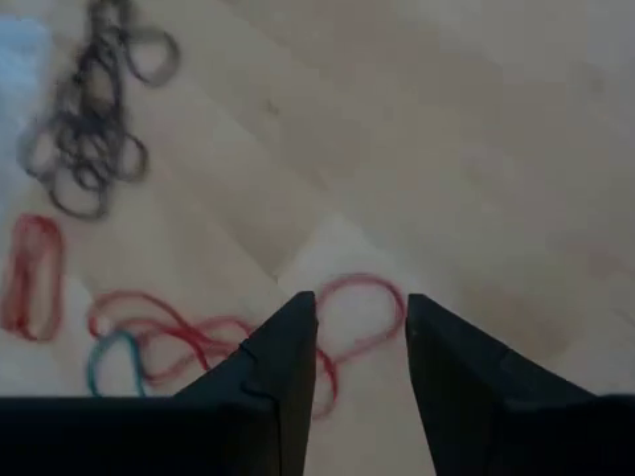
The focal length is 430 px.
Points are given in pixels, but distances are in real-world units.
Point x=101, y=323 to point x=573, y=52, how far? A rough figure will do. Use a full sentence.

A string stretched from point x=101, y=323 to point x=573, y=52 would measure 0.25 m.

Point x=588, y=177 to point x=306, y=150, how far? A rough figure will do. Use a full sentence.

A string stretched from point x=588, y=177 to point x=306, y=150 would measure 0.11 m.

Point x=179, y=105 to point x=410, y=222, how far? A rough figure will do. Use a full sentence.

A string stretched from point x=179, y=105 to point x=410, y=222 would measure 0.14 m.

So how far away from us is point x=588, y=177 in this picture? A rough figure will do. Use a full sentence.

Measured from the camera, point x=588, y=177 is 0.15 m away.

